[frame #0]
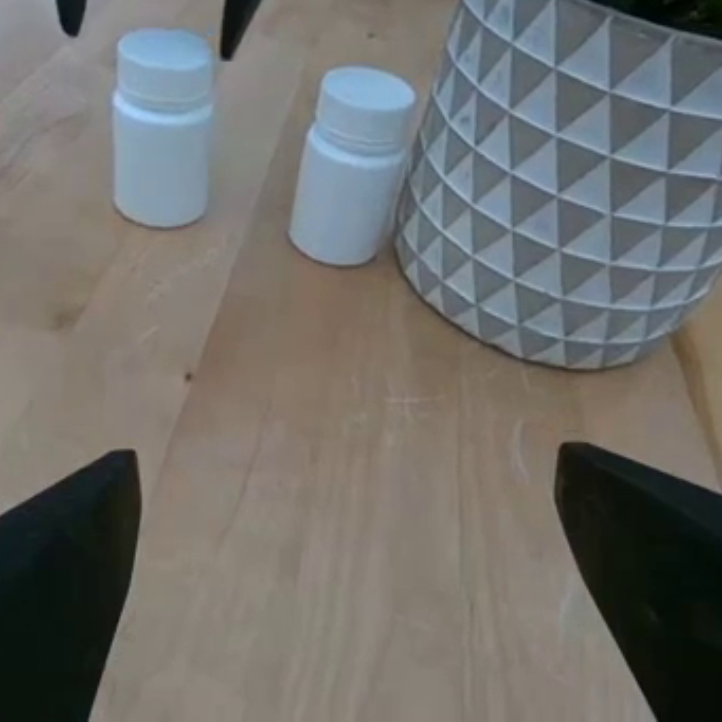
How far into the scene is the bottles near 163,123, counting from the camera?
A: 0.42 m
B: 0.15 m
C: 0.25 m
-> C
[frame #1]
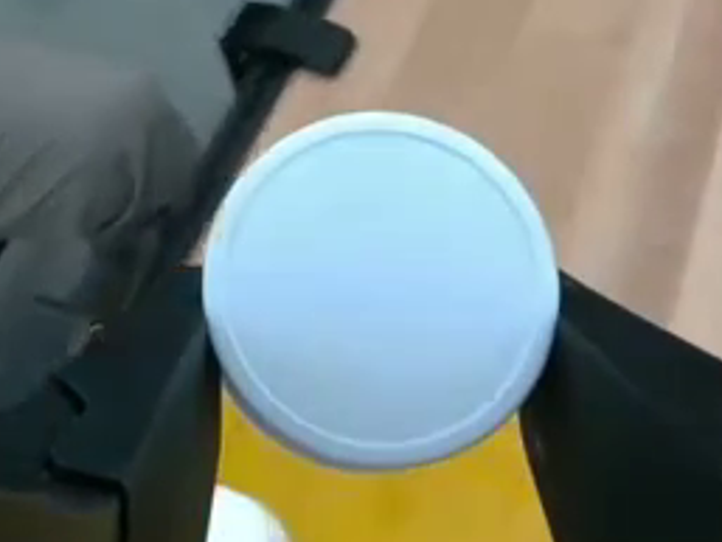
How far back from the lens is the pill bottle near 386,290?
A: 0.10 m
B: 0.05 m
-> A
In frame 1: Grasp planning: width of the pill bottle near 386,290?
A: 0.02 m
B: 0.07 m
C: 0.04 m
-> C
